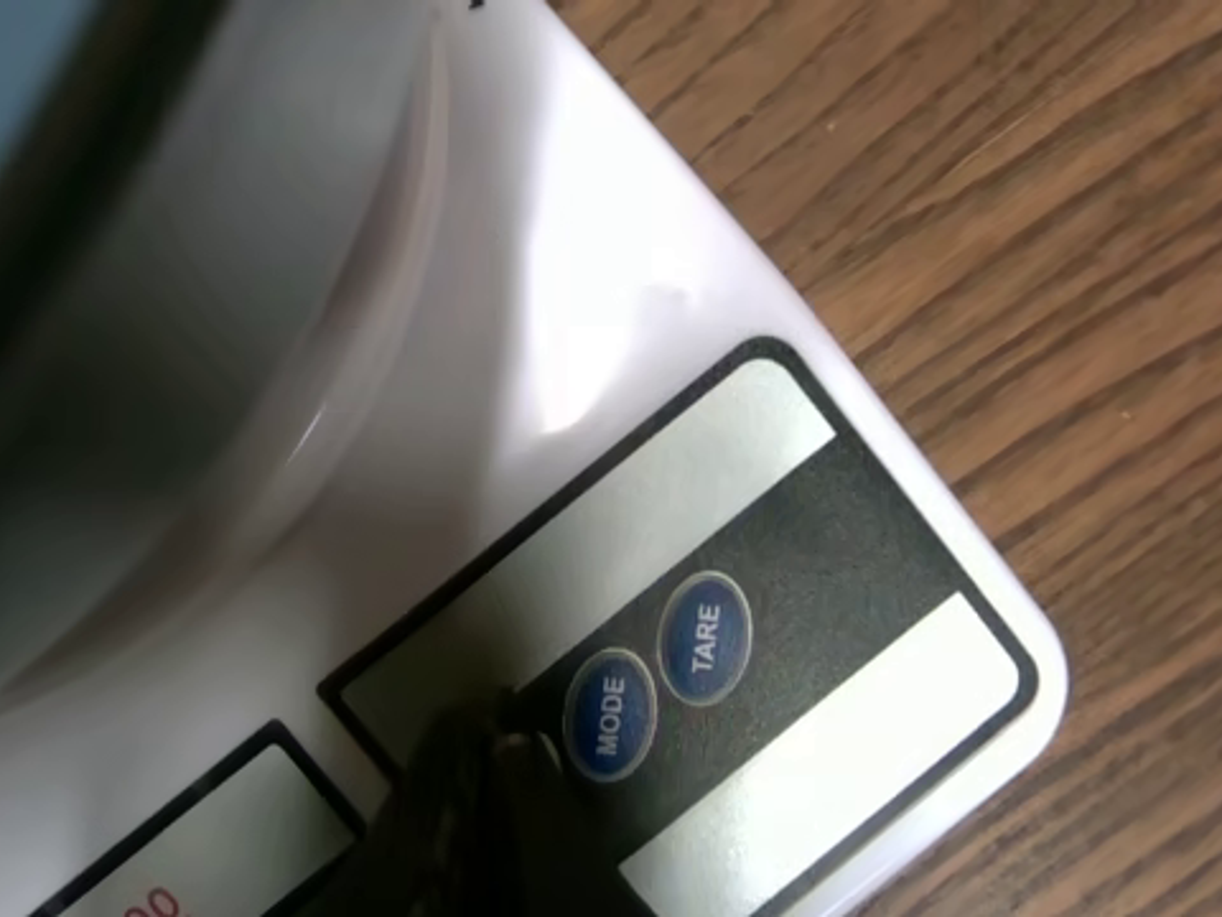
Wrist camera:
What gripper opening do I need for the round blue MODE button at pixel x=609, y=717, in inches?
A grasp on the round blue MODE button at pixel x=609, y=717 requires a jaw opening of about 0.4 inches.
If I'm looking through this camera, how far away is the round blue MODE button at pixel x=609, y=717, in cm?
The z-distance from the camera to the round blue MODE button at pixel x=609, y=717 is 9.7 centimeters.
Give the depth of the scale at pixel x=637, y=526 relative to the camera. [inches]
In this image, the depth of the scale at pixel x=637, y=526 is roughly 3.8 inches.
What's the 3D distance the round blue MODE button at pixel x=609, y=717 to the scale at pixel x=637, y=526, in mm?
A string stretched from the round blue MODE button at pixel x=609, y=717 to the scale at pixel x=637, y=526 would measure 23 millimeters.
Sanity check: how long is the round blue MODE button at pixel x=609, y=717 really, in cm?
End to end, the round blue MODE button at pixel x=609, y=717 spans about 1.5 centimeters.
